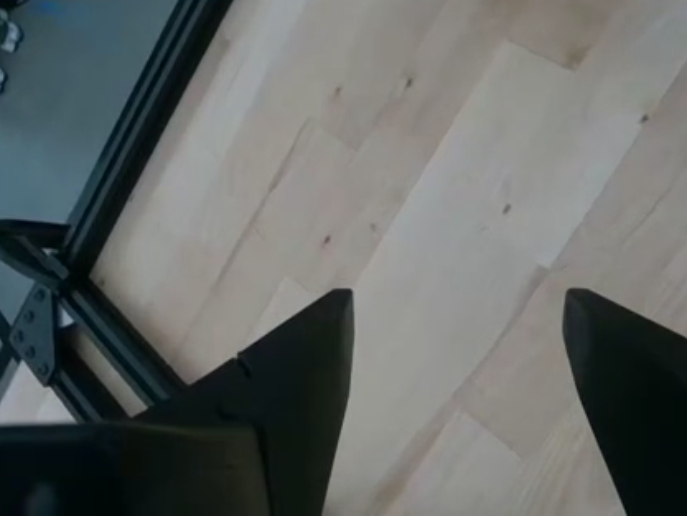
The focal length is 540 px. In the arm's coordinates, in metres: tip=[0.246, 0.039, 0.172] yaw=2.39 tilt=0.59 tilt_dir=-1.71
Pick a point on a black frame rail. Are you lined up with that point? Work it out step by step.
Black frame rail: pixel (50, 251)
Where the gripper would land: (564, 301)
Gap right in the picture ≈ -0.396 m
Gap up in the picture ≈ 0.039 m
Picture right, in the arm's axes = (cos(yaw), sin(yaw)) = (cos(2.39), sin(2.39)) = (-0.731, 0.683)
Picture up, in the arm's axes = (-sin(yaw), cos(yaw)) = (-0.683, -0.731)
Move = gap right × picture right + gap up × picture up = -0.396 × (-0.731, 0.683) + 0.039 × (-0.683, -0.731) = (0.263, -0.299) m
Goal = tip + move = (0.246, 0.039) + (0.263, -0.299) = (0.509, -0.260) m
Distance to move = √(0.263² + (-0.299)²) = 0.398 m
Lined up (within 0.02 m)? 0.398 ≥ 0.02, so no
